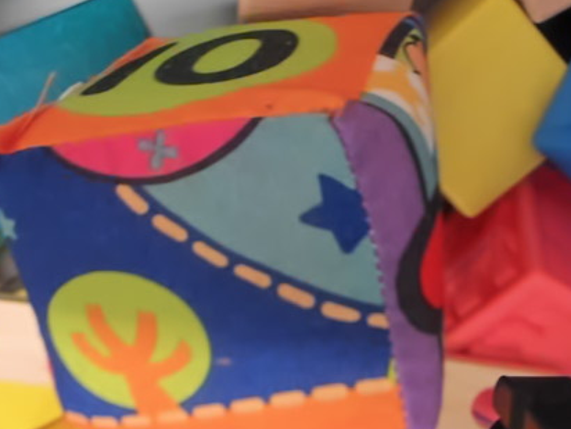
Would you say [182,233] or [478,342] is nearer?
[182,233]

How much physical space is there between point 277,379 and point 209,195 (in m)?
0.039

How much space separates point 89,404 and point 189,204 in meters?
0.053

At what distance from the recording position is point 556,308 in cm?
18.6

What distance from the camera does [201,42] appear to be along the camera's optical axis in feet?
0.544

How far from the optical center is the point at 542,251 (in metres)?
0.186

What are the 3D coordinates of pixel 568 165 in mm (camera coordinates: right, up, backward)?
(73, 13, -188)

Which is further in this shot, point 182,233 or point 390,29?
point 390,29

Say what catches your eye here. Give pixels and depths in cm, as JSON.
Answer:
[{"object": "yellow block", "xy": [491, 93], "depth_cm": 19.1}, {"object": "red block", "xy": [559, 281], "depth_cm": 18.2}, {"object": "fabric cube", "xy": [214, 242], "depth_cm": 12.5}]

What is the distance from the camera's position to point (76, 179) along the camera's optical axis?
0.125 metres

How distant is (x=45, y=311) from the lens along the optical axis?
13.7cm

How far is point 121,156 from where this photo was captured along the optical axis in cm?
12.3

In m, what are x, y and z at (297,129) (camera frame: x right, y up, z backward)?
(0.002, 0.014, -0.115)

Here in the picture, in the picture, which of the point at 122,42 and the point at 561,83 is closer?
the point at 561,83

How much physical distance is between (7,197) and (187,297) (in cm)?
3.9

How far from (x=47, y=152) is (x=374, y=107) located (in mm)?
59

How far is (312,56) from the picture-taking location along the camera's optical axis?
0.144 m

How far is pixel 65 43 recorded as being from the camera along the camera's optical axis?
199 millimetres
